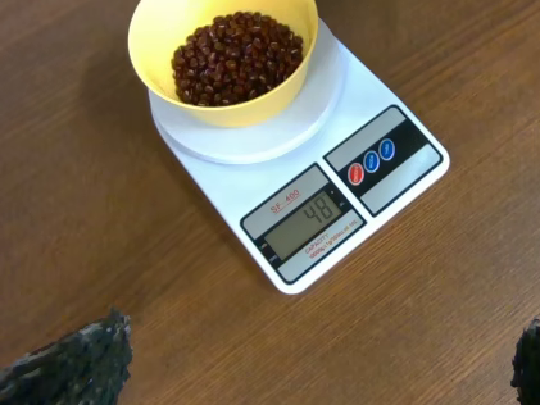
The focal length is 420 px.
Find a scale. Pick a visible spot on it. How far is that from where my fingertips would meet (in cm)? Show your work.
Where the fingertips would meet: pixel (325, 345), depth ≈ 9.5 cm
Scale: pixel (307, 177), depth ≈ 29.0 cm
Forward = object depth - fingertip depth = 29.0 - 9.5 = 19.5 cm
Right of the fingertips ≈ -1.4 cm
Down from the fingertips ≈ -4.8 cm
Total distance = √(forward² + right² + down²) = √(19.5² + (-1.4)² + (-4.8)²) = 20.1 cm
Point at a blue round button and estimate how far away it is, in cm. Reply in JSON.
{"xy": [386, 145], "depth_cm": 29.8}
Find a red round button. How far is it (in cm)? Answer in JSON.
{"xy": [355, 171], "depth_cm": 29.3}
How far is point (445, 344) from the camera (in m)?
0.27
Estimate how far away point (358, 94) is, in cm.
30.9
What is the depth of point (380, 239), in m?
0.30
